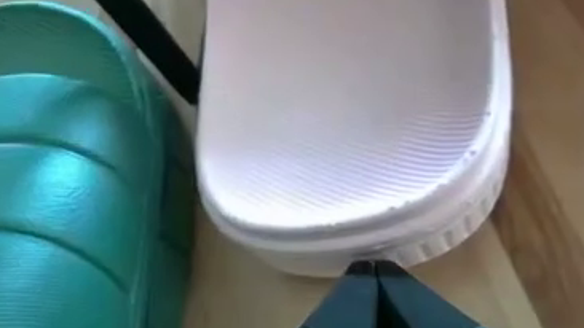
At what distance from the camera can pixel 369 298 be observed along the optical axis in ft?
0.274

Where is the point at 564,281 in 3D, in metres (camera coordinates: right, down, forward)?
(0.060, 0.026, 0.109)

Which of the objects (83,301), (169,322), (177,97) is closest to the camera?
(83,301)

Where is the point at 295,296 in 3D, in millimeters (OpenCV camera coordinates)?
(1, 34, 131)

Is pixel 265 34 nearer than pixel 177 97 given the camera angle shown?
Yes

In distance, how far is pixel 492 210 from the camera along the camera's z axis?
12.3cm

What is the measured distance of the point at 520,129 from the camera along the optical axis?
13.0 centimetres

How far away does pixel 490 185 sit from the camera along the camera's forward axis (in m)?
0.106

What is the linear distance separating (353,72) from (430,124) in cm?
2.4

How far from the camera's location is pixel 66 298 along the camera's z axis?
0.099m

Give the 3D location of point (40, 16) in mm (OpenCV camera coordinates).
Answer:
(-79, -46, 171)

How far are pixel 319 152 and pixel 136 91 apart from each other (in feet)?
0.200

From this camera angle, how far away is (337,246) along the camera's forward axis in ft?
0.341

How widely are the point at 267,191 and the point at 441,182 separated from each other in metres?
0.036

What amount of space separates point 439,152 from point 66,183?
7.8 cm

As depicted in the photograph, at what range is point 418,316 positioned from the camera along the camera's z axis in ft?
0.252

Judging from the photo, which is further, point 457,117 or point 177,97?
point 177,97

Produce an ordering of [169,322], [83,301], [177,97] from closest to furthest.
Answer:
1. [83,301]
2. [169,322]
3. [177,97]

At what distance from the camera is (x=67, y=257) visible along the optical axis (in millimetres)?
103

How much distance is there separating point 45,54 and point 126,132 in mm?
54

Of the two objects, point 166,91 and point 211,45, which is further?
point 166,91

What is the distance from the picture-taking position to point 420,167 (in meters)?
0.104

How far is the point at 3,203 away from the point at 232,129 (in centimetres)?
4.9
